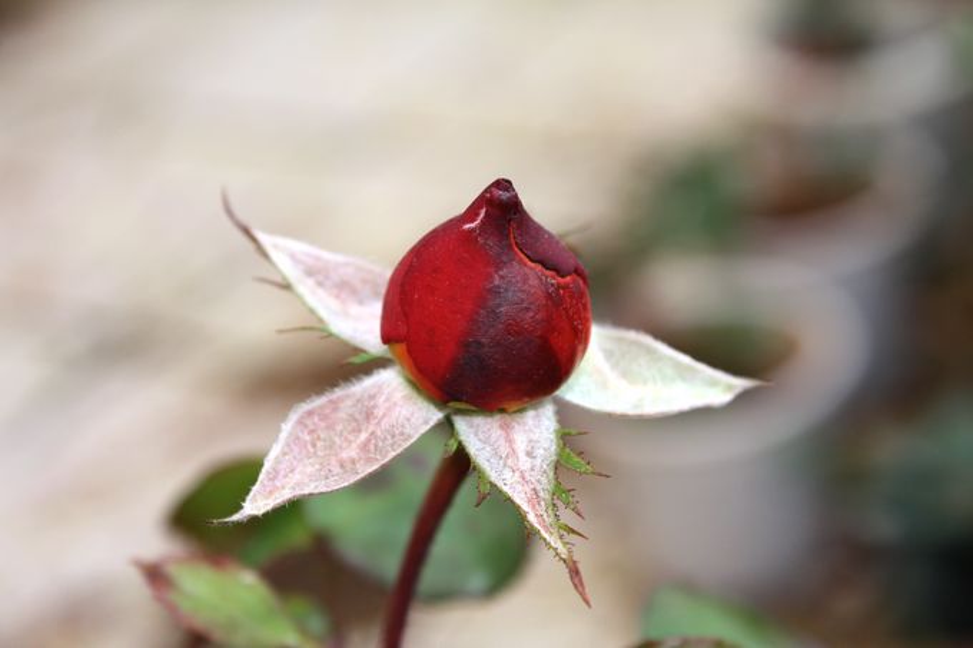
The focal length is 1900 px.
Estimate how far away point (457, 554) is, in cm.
25.8
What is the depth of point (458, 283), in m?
0.197
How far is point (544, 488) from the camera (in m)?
0.197
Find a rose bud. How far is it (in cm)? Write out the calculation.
Pixel: (488, 308)
Edges: (460, 402), (520, 199)
Size in the image = √((520 − 460)² + (402 − 199)²) = 212 px
True size ≈ 2.2 cm
Depth = focal length × true size ÷ size in the image = 1900 × 2.2 ÷ 212 = 19.7 cm
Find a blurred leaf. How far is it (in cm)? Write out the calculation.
Pixel: (392, 517)
Edges: (301, 502), (524, 554)
Size in the image = √((524 − 301)² + (554 − 502)²) = 229 px
True size ≈ 3.2 cm
Depth = focal length × true size ÷ size in the image = 1900 × 3.2 ÷ 229 = 26.6 cm
